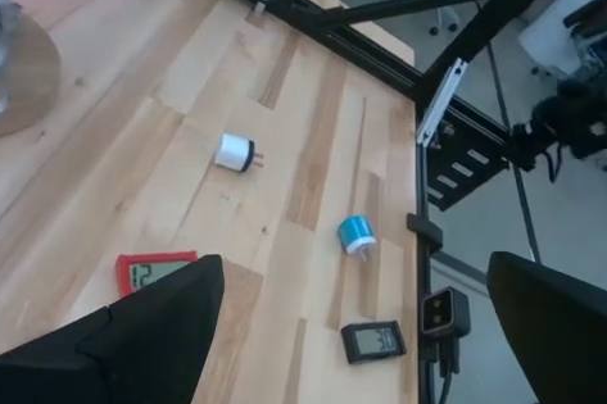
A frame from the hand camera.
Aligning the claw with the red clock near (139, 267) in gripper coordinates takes 15.9 centimetres to the left and 11.0 centimetres down.
